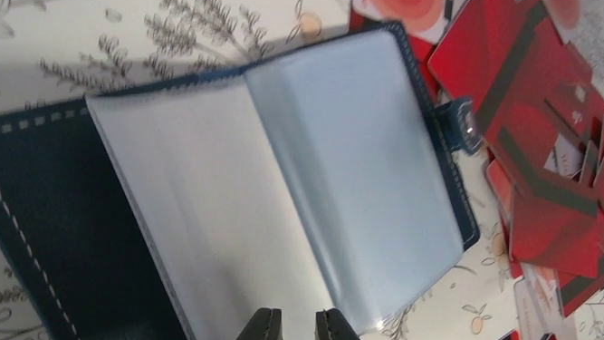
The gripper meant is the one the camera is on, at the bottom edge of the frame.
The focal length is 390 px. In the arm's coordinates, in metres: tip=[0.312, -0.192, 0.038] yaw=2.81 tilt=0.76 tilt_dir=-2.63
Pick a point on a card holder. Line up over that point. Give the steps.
Card holder: at (33, 166)
Where the gripper would land: (247, 309)
Offset right in the picture: about -0.059 m
Offset up in the picture: about 0.041 m
Picture right, in the arm's axes = (cos(yaw), sin(yaw)) = (cos(2.81), sin(2.81)) = (-0.946, 0.326)
Picture up, in the arm's axes = (-sin(yaw), cos(yaw)) = (-0.326, -0.946)
Move = offset right * picture right + offset up * picture up = -0.059 * (-0.946, 0.326) + 0.041 * (-0.326, -0.946) = (0.042, -0.058) m
Goal = tip + move = (0.312, -0.192) + (0.042, -0.058) = (0.354, -0.250) m
Length of the move = sqrt(0.042^2 + (-0.058)^2) = 0.072 m
Lined up before the move (within 0.02 m)? 0.072 >= 0.02, so no
